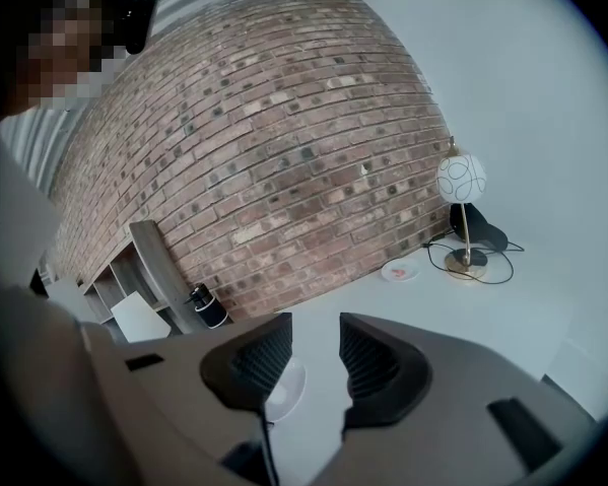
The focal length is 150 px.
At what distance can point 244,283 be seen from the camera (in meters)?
0.588

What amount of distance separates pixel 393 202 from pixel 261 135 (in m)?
0.542

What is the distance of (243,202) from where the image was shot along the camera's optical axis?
0.509 meters

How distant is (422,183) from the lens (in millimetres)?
512

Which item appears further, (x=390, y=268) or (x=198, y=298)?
(x=390, y=268)

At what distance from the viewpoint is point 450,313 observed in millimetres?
278

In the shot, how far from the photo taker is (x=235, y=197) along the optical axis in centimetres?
50.4

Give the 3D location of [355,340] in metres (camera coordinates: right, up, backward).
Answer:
(0.031, -0.061, -0.084)

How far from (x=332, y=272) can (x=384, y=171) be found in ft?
1.428

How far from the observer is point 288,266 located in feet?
1.893

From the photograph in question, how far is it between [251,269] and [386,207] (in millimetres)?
569

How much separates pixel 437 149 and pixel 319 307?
0.850m

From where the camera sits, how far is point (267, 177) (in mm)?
491

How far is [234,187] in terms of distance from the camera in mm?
494

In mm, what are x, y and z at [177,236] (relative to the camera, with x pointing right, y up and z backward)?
(-507, 20, -527)

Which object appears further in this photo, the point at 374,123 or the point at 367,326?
the point at 374,123

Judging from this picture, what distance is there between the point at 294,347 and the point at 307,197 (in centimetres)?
48.6

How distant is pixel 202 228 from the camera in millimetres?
525

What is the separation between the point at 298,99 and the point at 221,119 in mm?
283

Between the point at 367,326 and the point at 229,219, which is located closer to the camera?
the point at 367,326

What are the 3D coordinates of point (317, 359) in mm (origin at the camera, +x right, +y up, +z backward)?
(31, -311, -355)
